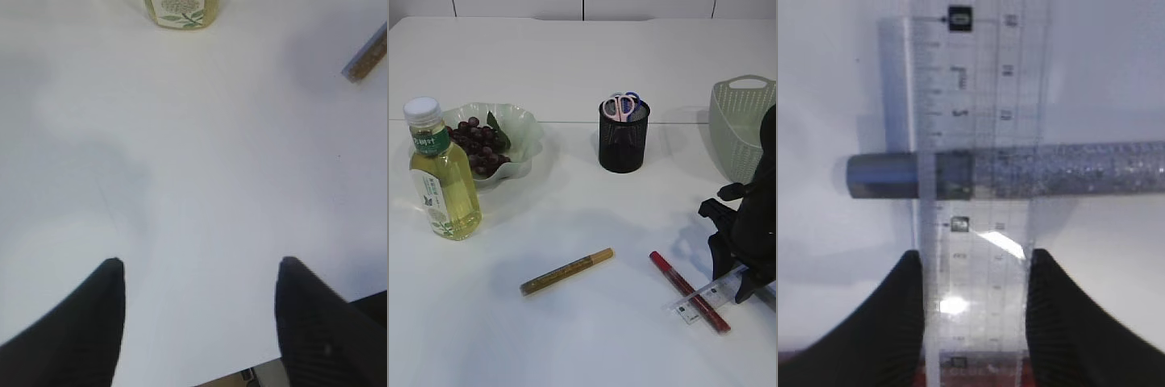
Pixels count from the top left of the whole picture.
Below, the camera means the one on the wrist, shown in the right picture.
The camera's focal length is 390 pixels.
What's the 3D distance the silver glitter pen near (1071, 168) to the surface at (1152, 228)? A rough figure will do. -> 41 millimetres
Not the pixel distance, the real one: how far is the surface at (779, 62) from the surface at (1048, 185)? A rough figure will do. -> 76 millimetres
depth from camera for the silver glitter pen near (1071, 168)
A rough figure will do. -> 101 millimetres
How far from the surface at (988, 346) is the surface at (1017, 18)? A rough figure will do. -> 100 millimetres
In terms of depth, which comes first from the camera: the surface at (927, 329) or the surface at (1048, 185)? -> The surface at (1048, 185)
